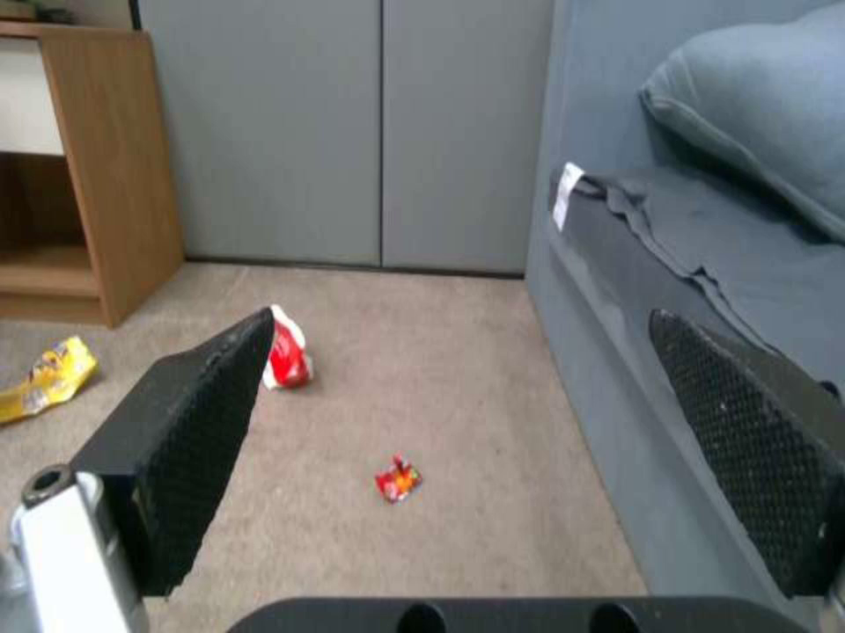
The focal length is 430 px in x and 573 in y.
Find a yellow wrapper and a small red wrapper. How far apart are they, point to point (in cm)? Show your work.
Yellow wrapper: at (48, 378), depth ≈ 74.9 cm
Small red wrapper: at (398, 479), depth ≈ 64.8 cm
Gap across the image ≈ 63.4 cm
Depth gap = 74.9 − 64.8 = 10.1 cm
Total distance = √(gap across the image² + depth gap²) = √(63.4² + 10.1²) = 64.2 cm
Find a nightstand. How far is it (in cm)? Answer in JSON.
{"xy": [106, 175], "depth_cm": 88.9}
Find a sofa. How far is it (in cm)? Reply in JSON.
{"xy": [669, 263], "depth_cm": 46.9}
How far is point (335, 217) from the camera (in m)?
1.246
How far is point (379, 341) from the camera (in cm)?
95.8
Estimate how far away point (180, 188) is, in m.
1.210
